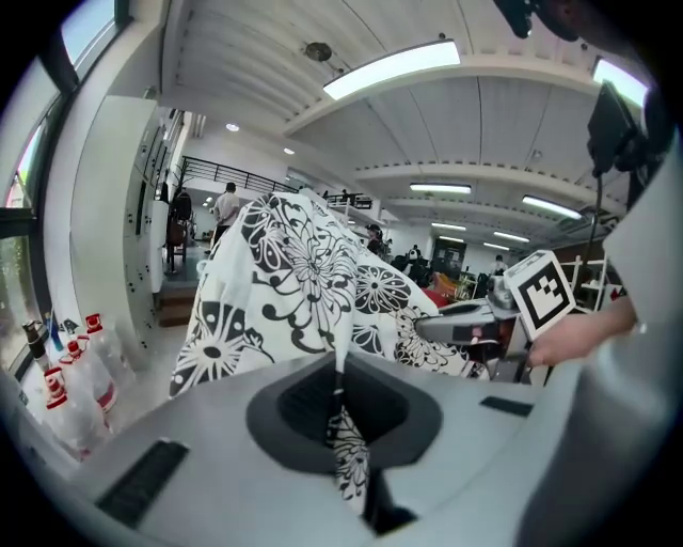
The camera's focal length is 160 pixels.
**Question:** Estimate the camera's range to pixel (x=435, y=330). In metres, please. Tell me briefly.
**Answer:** Approximately 0.17 m.

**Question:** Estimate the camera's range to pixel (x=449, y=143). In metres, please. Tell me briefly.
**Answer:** Approximately 1.72 m.

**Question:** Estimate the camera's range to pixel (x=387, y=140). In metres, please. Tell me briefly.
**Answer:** Approximately 2.10 m.

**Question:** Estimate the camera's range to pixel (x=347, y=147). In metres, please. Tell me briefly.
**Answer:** Approximately 2.53 m.

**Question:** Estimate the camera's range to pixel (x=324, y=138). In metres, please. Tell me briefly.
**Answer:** Approximately 2.30 m.

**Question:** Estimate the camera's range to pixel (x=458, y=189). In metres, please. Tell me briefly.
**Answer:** Approximately 2.37 m.

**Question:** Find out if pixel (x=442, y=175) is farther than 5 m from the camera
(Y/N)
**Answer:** N.

